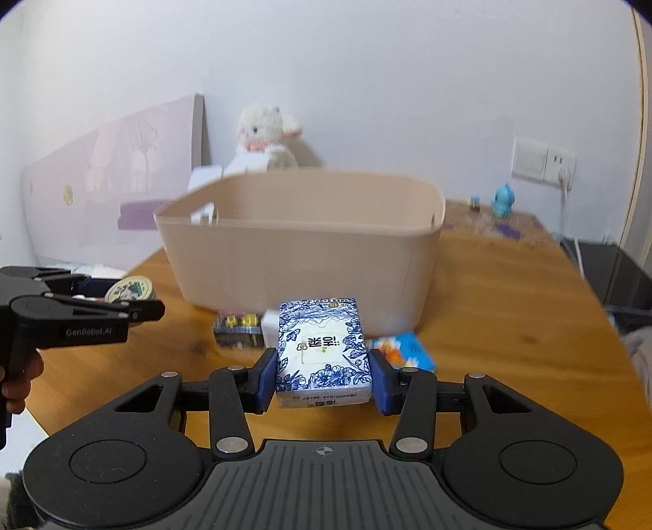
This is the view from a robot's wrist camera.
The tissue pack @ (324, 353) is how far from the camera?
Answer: 0.135 meters
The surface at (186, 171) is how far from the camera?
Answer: 0.725 meters
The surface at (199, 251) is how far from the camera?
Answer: 0.277 meters
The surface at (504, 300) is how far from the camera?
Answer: 0.334 meters
